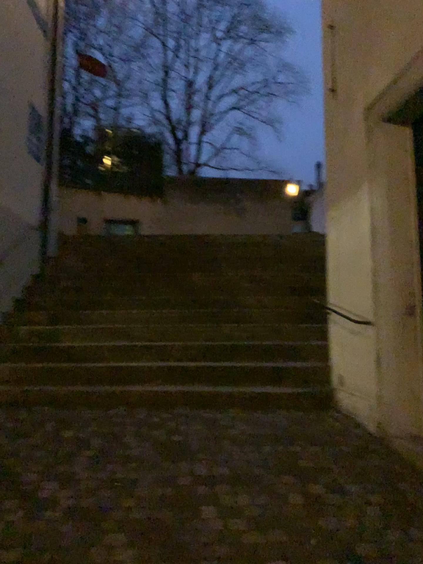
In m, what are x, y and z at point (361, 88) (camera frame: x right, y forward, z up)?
(1.05, 3.27, 1.31)

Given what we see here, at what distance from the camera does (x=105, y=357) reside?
456 centimetres

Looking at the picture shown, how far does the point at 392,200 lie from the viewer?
10.0 feet

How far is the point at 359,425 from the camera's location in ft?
10.6

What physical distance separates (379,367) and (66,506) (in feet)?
6.53

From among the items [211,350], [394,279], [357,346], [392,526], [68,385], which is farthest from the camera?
[211,350]

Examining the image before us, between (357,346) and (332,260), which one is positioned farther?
(332,260)

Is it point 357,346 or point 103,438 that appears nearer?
point 103,438

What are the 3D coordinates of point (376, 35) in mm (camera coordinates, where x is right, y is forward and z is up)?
(1077, 3049, 1560)

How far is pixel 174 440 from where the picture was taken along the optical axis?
298cm

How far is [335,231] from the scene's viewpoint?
3672 millimetres

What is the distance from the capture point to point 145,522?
2.09 metres

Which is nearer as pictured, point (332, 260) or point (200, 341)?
point (332, 260)

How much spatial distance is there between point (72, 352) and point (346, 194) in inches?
117

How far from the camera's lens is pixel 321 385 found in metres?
4.10

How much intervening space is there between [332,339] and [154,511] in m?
2.10

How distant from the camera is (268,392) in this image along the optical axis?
13.0 ft

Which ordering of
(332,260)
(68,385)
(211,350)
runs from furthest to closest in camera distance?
(211,350)
(68,385)
(332,260)

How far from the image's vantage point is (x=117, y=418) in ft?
11.1

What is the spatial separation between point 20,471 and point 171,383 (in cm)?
169

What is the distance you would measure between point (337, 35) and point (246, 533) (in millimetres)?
3528

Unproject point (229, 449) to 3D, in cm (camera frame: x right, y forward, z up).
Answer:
(11, 286, -106)

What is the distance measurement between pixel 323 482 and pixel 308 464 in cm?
21
